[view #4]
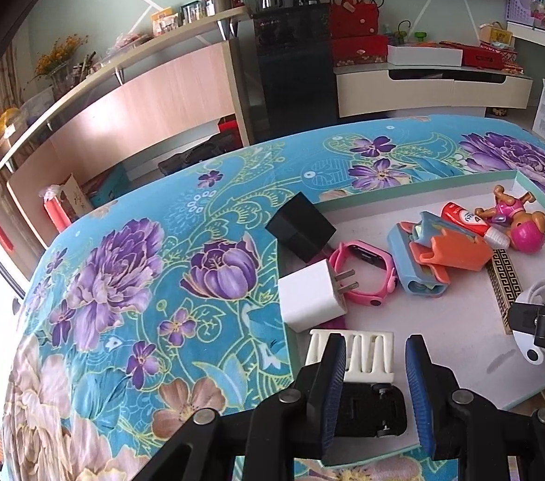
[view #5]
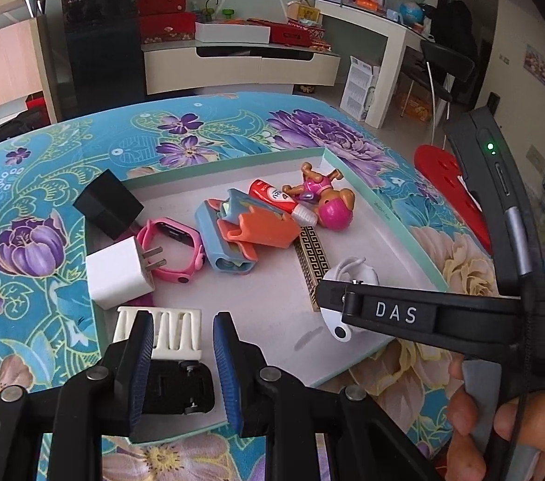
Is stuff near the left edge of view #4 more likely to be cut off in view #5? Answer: yes
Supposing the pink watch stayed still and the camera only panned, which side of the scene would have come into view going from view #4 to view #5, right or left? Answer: right
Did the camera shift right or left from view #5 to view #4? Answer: left
